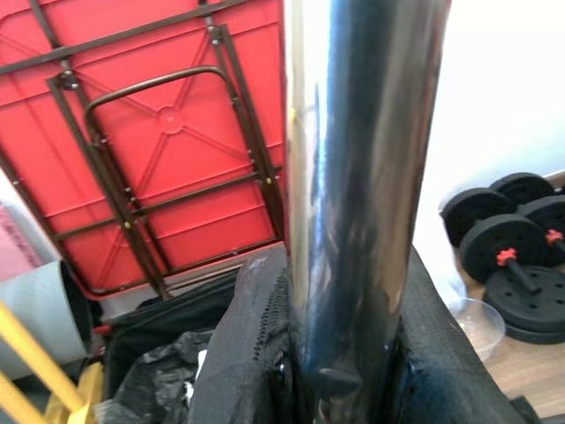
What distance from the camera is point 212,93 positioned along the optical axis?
2.762 feet

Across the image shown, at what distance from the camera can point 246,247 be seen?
101.4 cm

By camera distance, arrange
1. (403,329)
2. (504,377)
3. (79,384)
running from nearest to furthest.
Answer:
(403,329), (504,377), (79,384)

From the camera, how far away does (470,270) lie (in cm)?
88.5

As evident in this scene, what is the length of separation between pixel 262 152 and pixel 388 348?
821 millimetres

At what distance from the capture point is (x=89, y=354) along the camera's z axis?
92.0 cm

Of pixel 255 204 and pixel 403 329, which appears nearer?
pixel 403 329

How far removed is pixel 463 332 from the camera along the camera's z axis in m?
0.065

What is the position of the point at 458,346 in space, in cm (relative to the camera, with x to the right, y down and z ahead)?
(3.0, 2.3, 6.0)

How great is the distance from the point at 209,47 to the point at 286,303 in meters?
0.846

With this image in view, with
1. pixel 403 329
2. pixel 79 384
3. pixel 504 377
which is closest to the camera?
pixel 403 329

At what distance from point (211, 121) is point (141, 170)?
212 mm

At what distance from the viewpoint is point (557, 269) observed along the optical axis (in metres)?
0.873

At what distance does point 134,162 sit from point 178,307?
37.3 cm

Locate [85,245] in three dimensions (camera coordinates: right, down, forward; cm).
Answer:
(-51.9, 9.7, 95.0)

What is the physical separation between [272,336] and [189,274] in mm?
1004

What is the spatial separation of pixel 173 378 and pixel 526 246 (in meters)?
0.854

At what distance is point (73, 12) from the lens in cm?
74.9

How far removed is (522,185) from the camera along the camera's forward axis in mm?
970

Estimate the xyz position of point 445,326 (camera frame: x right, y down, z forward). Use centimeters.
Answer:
(2.9, 2.1, 6.4)

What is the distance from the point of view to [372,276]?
58 millimetres

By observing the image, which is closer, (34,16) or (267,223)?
(34,16)

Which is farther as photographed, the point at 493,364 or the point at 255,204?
the point at 255,204
